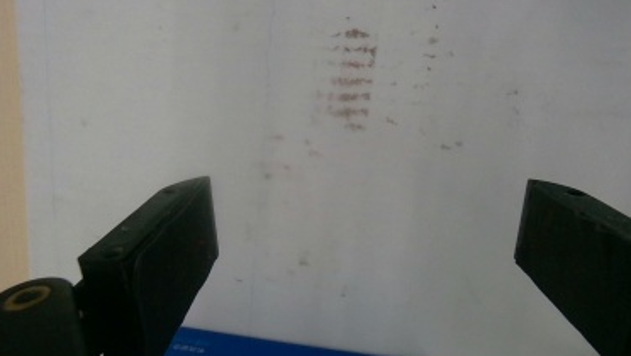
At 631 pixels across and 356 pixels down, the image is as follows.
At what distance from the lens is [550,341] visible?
11.35 inches

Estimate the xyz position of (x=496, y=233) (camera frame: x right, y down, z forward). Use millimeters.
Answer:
(138, 42, 276)

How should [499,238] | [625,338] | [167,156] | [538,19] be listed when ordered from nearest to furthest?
[625,338]
[538,19]
[499,238]
[167,156]

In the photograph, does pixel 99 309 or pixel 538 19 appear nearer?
pixel 99 309

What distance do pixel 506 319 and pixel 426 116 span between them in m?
0.176

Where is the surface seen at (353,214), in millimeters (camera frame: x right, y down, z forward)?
(30, 28, 287)

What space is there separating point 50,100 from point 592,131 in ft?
1.368

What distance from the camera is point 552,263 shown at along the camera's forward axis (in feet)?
0.269

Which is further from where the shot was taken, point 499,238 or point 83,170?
point 83,170

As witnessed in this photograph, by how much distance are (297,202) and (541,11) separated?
220 millimetres

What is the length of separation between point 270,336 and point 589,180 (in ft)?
0.921

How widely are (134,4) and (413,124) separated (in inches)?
8.95

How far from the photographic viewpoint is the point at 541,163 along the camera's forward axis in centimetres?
26.1

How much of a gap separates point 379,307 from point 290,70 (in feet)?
0.660

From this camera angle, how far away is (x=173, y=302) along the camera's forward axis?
77 mm

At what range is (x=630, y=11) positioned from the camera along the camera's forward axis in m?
0.233

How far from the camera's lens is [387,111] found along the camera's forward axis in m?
0.268

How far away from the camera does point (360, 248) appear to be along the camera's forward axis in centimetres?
29.2

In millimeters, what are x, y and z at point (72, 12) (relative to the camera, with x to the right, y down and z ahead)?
(-187, -128, 285)

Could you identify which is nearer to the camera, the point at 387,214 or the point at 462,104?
the point at 462,104

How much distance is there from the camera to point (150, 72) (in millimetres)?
286

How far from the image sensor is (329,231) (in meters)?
0.293

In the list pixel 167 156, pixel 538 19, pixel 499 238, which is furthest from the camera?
pixel 167 156
